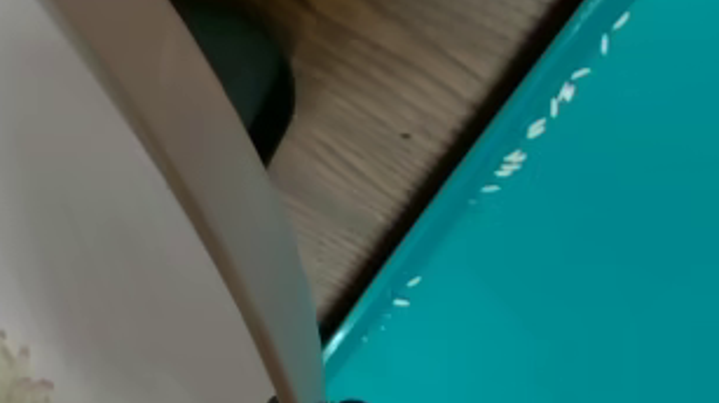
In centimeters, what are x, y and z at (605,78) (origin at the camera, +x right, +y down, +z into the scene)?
(8.1, -4.1, 25.4)

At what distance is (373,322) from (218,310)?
20.9 cm

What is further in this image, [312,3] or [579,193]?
[579,193]

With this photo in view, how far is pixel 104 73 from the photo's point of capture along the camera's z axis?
6.3cm

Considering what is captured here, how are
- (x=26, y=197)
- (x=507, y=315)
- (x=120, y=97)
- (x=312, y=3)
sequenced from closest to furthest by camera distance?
(x=120, y=97), (x=26, y=197), (x=312, y=3), (x=507, y=315)

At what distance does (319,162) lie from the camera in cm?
27.8

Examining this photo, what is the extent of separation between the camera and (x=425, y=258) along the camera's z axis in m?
0.29

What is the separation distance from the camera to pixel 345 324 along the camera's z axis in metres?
0.30

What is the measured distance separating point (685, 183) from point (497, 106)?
0.232 feet

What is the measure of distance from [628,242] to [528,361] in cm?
6.4

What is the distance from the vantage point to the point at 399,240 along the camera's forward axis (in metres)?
0.29

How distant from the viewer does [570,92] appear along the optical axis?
0.26 meters

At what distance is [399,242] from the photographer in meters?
0.29

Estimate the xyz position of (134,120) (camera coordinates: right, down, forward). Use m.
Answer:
(-0.019, -0.007, 0.064)

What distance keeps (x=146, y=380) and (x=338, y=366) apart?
202 mm

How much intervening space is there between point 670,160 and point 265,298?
22.5cm

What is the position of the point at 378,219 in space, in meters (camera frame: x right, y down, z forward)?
(0.007, 0.006, 0.287)

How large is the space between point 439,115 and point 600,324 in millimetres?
105

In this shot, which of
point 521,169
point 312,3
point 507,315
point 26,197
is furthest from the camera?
point 507,315

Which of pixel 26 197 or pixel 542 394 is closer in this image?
pixel 26 197

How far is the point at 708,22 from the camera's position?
0.24 metres

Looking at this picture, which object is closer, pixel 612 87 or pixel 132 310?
pixel 132 310

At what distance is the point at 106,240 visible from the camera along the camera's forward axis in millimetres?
103
